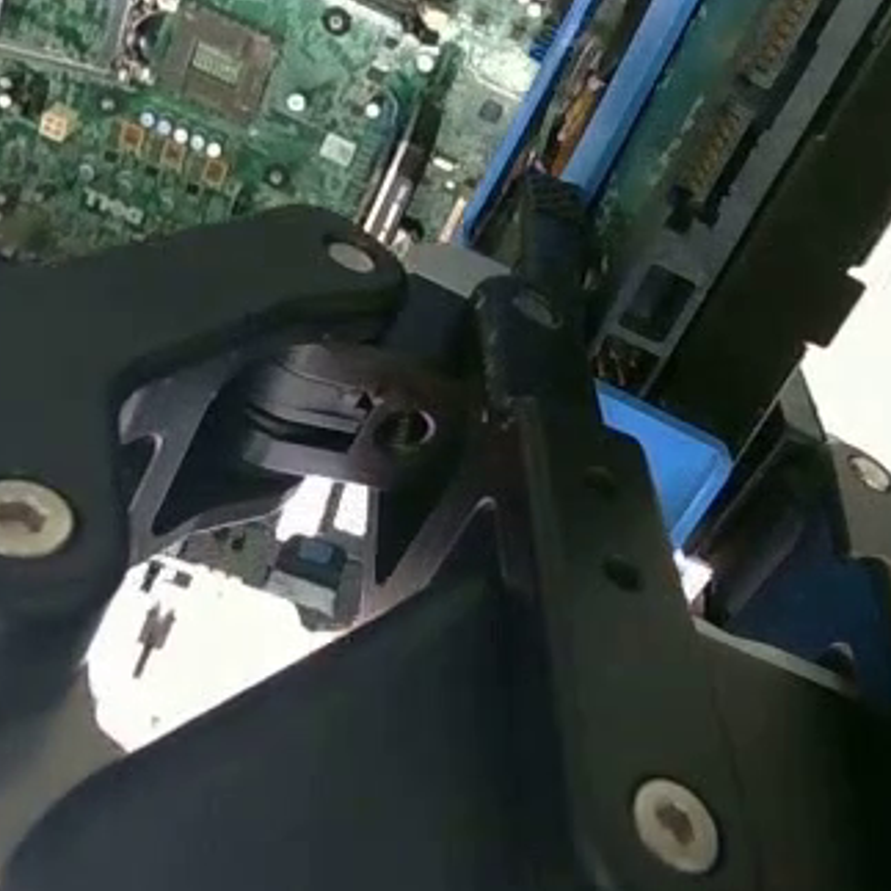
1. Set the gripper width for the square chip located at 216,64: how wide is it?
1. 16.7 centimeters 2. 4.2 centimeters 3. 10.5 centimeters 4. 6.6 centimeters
2. 4.2 centimeters
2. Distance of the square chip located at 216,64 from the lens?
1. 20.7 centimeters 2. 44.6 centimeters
2. 44.6 centimeters
